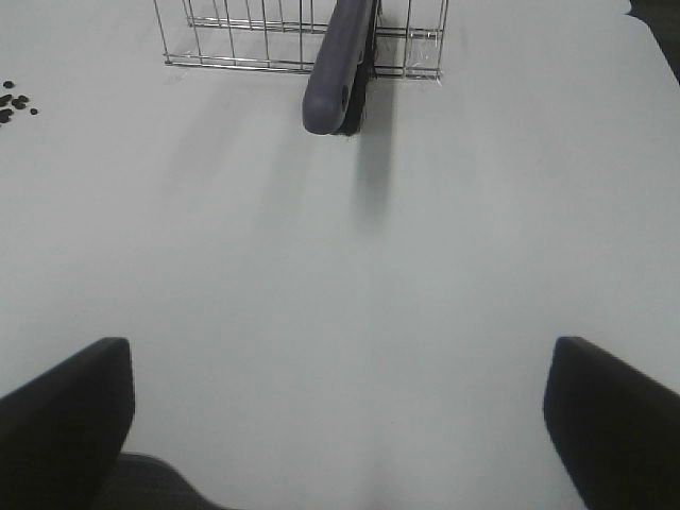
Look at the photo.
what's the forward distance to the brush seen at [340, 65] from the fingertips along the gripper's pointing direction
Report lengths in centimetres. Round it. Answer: 27 cm from the fingertips.
